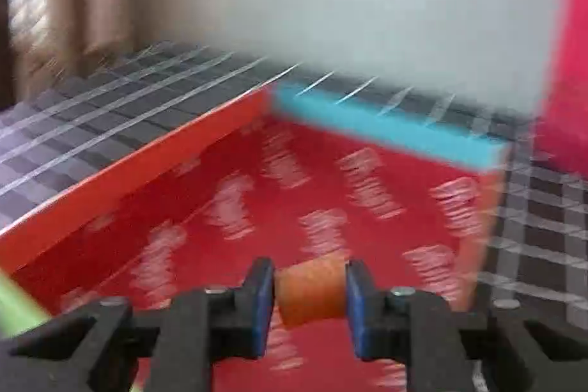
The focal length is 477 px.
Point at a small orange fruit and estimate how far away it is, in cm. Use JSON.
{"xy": [312, 291], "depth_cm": 12.3}
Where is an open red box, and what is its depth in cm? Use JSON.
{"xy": [337, 196], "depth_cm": 30.9}
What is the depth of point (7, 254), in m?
0.161
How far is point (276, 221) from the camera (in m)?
0.282
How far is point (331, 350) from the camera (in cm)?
19.7
